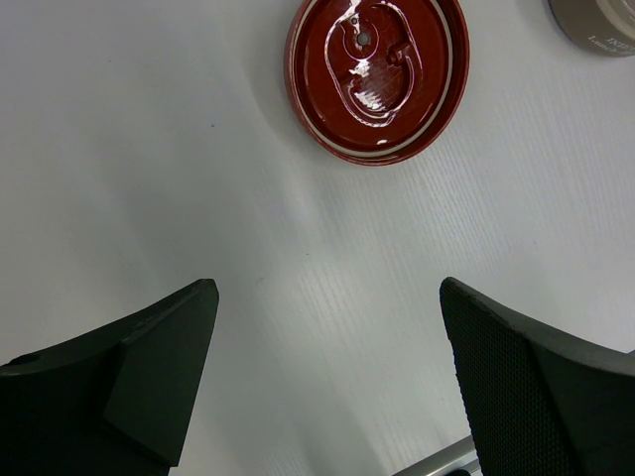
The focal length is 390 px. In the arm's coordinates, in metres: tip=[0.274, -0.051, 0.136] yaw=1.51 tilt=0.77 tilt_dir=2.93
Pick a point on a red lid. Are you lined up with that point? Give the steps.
Red lid: at (375, 68)
Spot straight below the gripper: (301, 247)
Offset right in the picture: about 0.045 m
Offset up in the picture: about 0.114 m
Picture right, in the arm's axes = (cos(yaw), sin(yaw)) = (cos(1.51), sin(1.51)) = (0.061, 0.998)
Picture up, in the arm's axes = (-sin(yaw), cos(yaw)) = (-0.998, 0.061)
Move = offset right * picture right + offset up * picture up = 0.045 * (0.061, 0.998) + 0.114 * (-0.998, 0.061) = (-0.111, 0.052) m
Goal = tip + move = (0.274, -0.051) + (-0.111, 0.052) = (0.163, 0.001) m
Length of the move = sqrt((-0.111)^2 + 0.052^2) = 0.123 m
Lined up (within 0.02 m)? 0.123 >= 0.02, so no
